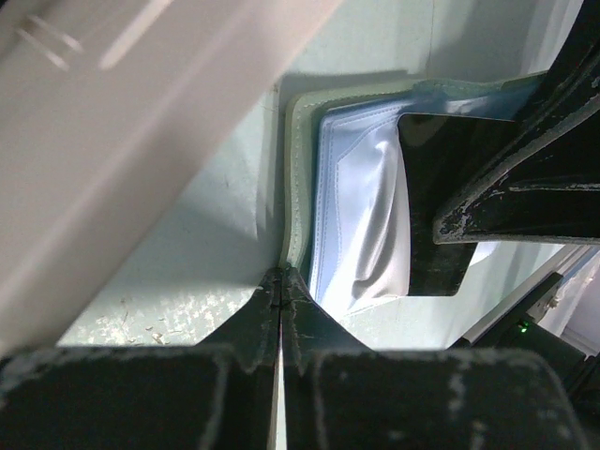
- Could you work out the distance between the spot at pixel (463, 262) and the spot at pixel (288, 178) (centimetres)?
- around 11.3 cm
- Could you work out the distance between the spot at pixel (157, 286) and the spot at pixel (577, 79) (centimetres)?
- around 16.4 cm
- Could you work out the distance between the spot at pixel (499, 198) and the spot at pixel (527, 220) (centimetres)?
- around 1.6 cm
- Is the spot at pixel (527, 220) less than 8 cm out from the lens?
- nope
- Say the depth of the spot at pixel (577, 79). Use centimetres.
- around 15.0 cm
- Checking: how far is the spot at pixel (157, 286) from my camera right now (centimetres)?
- around 11.9 cm
